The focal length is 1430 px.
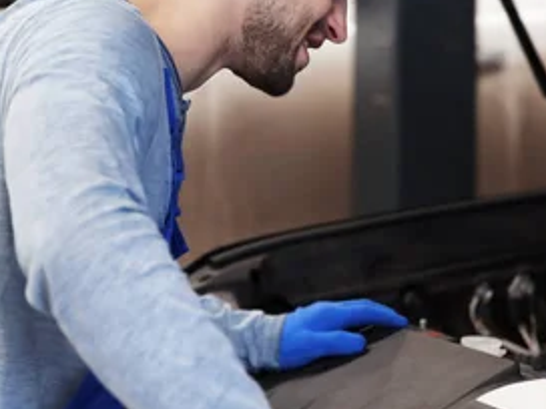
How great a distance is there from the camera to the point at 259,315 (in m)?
1.69

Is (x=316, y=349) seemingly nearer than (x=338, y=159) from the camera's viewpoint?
Yes

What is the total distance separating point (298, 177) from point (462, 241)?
1.23 meters

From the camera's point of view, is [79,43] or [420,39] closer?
[79,43]

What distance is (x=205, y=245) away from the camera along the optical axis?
11.5ft

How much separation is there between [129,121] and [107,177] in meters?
0.09

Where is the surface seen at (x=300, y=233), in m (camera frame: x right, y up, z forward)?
(0.04, -0.04, 2.16)

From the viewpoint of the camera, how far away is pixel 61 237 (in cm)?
117

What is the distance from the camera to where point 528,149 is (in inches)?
152

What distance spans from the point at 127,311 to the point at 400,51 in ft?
7.56

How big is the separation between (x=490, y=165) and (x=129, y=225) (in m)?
2.75

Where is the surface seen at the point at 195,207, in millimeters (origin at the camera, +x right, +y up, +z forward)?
(-186, -7, 3470)

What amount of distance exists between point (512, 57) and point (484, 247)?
5.06 ft

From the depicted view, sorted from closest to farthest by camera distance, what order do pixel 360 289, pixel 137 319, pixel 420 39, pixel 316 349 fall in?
pixel 137 319 < pixel 316 349 < pixel 360 289 < pixel 420 39

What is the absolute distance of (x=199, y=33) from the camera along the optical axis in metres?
1.48

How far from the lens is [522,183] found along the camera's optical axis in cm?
386

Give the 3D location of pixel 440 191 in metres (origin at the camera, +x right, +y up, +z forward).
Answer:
(0.41, 0.03, 3.50)

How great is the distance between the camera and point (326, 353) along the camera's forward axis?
1.63m

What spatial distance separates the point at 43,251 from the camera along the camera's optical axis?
1.18 m

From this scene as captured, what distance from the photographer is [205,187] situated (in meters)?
3.47

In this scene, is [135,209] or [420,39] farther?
[420,39]

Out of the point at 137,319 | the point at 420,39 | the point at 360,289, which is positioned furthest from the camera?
the point at 420,39

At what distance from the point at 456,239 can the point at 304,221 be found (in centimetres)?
124
